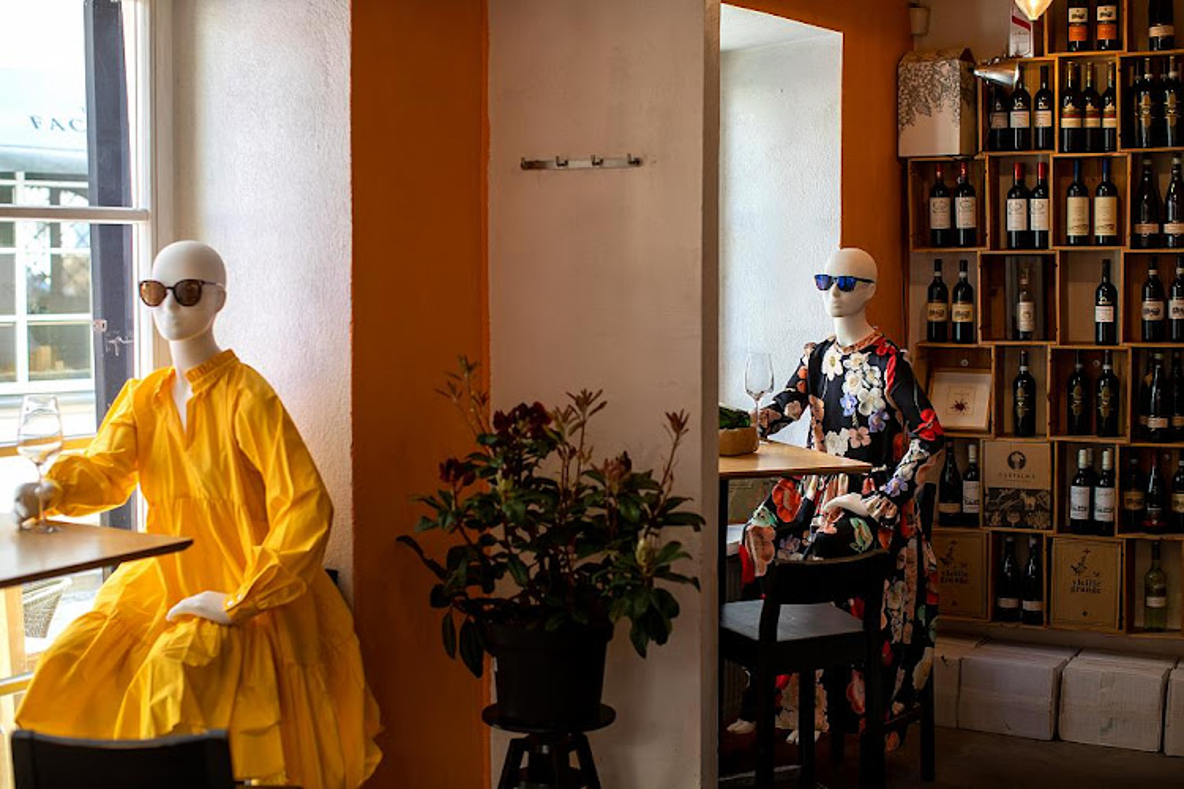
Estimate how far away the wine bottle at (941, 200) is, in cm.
562.1
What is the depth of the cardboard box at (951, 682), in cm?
525.0
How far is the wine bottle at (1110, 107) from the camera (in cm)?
533.6
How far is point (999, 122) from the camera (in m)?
5.51
